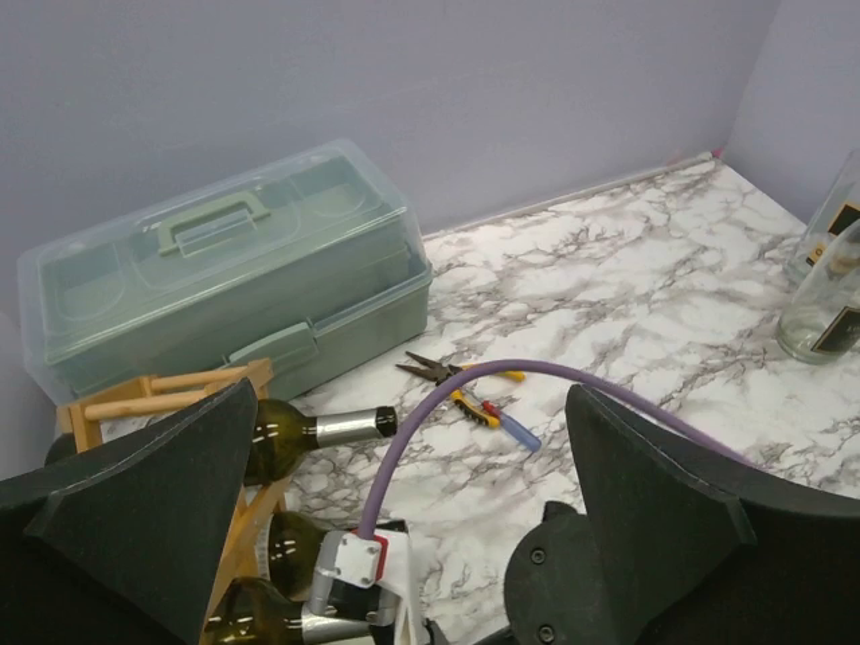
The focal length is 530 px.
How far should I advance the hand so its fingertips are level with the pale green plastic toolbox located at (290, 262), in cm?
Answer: 31.7cm
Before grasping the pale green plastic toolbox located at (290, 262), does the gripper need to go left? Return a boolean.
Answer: true
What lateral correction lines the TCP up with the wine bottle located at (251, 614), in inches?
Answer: 4.6in left
